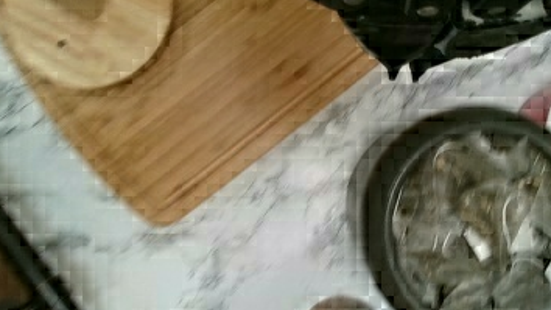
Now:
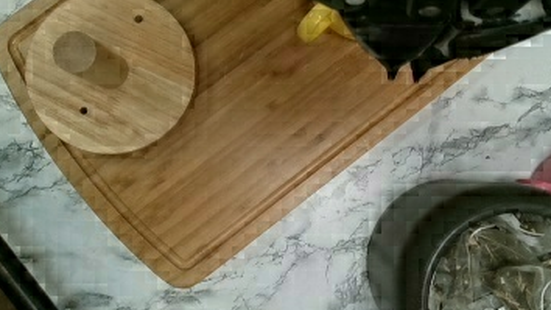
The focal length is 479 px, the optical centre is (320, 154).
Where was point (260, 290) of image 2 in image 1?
[239, 232]
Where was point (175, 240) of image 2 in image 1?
[152, 178]
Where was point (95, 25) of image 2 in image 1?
out of view
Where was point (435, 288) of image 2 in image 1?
[400, 214]
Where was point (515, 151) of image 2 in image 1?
[502, 88]
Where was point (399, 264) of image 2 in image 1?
[364, 190]
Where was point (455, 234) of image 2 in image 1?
[418, 159]
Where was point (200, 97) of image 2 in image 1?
[174, 34]
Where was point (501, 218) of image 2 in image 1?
[469, 141]
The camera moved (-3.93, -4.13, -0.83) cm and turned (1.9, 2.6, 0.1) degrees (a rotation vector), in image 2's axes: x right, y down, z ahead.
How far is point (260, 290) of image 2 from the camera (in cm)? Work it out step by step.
In image 1: (239, 232)
Lens distortion: small
With the camera's turn undone = (239, 232) rotated by (-1.9, -2.6, -0.1) degrees = (216, 249)
Parallax in x = 216 − 260 = -44 px
Pixels from centre = 216 − 320 = -104 px
Depth = (focal length × move right − pixels from centre × move ahead) ÷ parallax = (479 × (-3.93) − (-104) × (-0.83)) ÷ (-44) = (-1882.47 − 86.32) ÷ (-44) = -1968.79 ÷ (-44) = 44.7 cm
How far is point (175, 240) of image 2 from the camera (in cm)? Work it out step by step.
In image 1: (152, 178)
Lens distortion: small
With the camera's turn undone = (152, 178) rotated by (-1.9, -2.6, -0.1) degrees = (127, 195)
Parallax in x = 127 − 175 = -48 px
Pixels from centre = 127 − 320 = -193 px
Depth = (focal length × move right − pixels from centre × move ahead) ÷ parallax = (479 × (-3.93) − (-193) × (-0.83)) ÷ (-48) = (-1882.47 − 160.19) ÷ (-48) = -2042.66 ÷ (-48) = 42.6 cm
